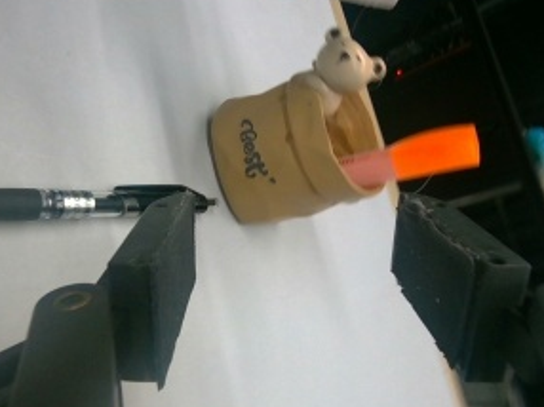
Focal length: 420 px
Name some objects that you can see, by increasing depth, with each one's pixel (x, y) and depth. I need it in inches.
orange marker: [455, 147]; 8.1 in
tan bear pen holder: [276, 153]; 8.4 in

